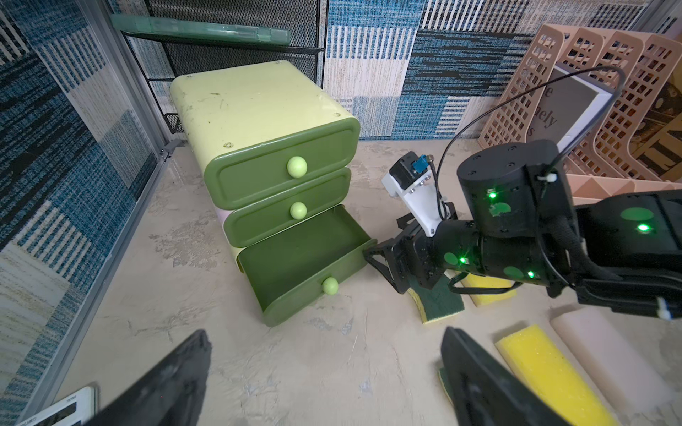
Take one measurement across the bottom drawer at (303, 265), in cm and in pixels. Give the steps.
Actual span ≈ 20.3 cm
Endpoints: (253, 289), (368, 236)
Span in pixels = √((368 − 253)² + (289 − 236)²) = 127 px
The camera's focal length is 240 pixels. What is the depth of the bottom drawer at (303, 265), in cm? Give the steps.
Distance = focal length × actual span ÷ span in pixels = 240 × 20.3 ÷ 127 = 38.4 cm
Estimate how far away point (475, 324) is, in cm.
36.5
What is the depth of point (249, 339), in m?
0.34
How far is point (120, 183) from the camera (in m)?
0.49
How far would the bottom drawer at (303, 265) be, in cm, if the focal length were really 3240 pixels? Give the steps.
Distance = focal length × actual span ÷ span in pixels = 3240 × 20.3 ÷ 127 = 517.9 cm
